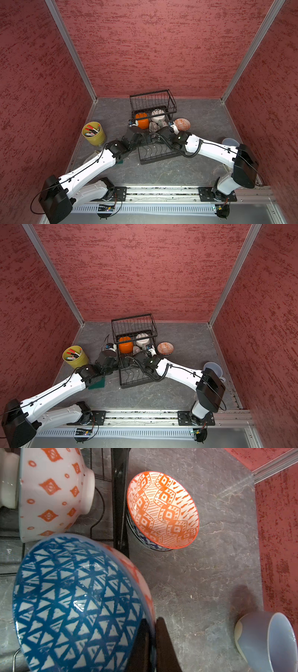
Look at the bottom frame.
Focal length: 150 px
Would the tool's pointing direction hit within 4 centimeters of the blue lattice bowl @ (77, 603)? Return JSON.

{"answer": false}

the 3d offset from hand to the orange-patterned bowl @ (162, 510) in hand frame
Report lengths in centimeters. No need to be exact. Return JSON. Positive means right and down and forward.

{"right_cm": 3, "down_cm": -2, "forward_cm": 20}

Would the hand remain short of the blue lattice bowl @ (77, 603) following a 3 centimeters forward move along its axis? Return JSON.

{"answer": true}

